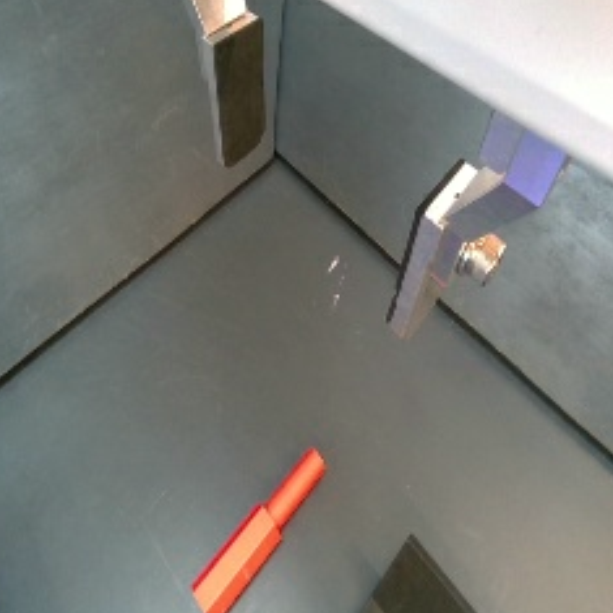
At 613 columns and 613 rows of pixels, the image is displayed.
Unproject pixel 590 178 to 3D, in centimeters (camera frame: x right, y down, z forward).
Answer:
(20.8, -7.0, 30.5)

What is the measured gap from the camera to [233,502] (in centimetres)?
27.9

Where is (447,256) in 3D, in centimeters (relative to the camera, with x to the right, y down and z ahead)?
(3.8, -1.0, 11.3)

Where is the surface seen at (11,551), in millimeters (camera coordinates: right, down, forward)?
(-192, 120, 258)

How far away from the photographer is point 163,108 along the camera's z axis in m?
0.364

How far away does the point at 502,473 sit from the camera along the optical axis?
29.7 cm

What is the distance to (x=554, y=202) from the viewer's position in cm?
31.6

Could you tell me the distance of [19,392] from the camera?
1.009ft

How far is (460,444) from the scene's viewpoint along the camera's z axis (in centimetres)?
30.5

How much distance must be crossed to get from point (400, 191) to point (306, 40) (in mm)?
160

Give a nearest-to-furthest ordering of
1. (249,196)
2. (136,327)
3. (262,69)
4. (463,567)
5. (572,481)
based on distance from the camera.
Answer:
(262,69) < (463,567) < (572,481) < (136,327) < (249,196)

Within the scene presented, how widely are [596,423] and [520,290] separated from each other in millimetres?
88

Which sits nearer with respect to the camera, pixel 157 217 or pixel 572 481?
pixel 572 481

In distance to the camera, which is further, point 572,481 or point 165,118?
point 165,118

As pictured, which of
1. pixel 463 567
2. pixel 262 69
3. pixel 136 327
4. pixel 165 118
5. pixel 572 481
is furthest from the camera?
pixel 165 118

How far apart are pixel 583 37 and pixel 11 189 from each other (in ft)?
1.192

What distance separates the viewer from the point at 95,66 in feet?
1.085

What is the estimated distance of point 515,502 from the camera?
288 mm

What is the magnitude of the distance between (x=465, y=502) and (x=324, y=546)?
0.331ft

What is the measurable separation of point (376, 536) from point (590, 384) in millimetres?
179

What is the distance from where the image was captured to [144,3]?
1.147 feet

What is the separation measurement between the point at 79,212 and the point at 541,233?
37.0cm

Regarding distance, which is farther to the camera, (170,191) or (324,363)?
(170,191)
